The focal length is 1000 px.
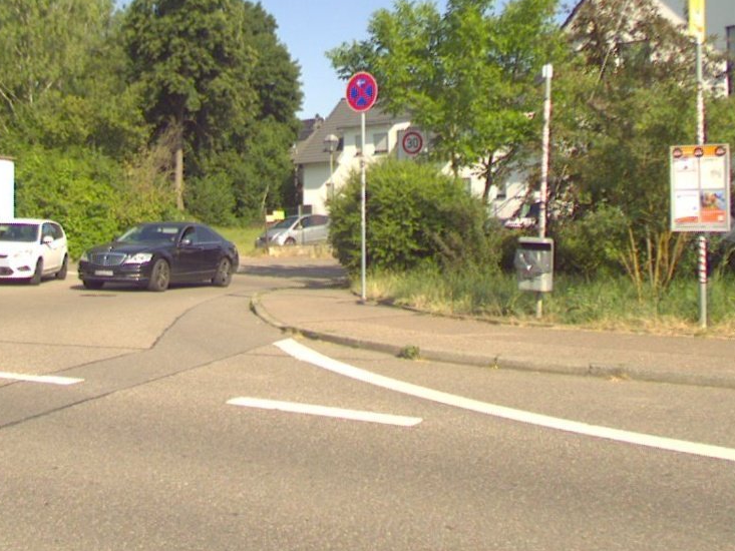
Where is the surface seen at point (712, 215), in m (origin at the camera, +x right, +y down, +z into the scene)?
(3.29, -0.59, 10.35)

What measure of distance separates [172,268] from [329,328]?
1042 centimetres

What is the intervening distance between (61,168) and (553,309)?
25.3 m

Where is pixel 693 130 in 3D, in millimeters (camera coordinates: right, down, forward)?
(3261, -1456, 10722)

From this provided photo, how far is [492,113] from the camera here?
2325 cm

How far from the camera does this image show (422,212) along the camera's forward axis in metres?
19.4

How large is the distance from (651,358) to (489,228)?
730 cm

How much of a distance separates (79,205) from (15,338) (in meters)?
23.0

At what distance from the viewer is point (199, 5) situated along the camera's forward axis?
63.9 meters

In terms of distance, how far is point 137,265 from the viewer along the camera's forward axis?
68.0 ft

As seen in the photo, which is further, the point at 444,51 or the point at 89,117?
the point at 89,117

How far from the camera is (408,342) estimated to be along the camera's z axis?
994cm

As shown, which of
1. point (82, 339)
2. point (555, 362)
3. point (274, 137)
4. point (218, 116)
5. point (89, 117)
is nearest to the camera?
point (555, 362)

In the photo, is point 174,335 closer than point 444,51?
Yes

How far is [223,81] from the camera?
65.6m

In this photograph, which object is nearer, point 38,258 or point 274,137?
point 38,258

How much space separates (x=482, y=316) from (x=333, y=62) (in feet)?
41.7

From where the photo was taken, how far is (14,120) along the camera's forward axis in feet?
148

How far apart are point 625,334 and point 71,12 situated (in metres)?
32.4

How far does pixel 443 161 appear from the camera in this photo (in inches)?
872

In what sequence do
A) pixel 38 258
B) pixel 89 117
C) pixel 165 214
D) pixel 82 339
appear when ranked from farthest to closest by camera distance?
pixel 89 117 → pixel 165 214 → pixel 38 258 → pixel 82 339

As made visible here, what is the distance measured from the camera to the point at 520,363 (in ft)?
29.0

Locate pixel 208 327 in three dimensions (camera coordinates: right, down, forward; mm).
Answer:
(-2085, 656, 12988)
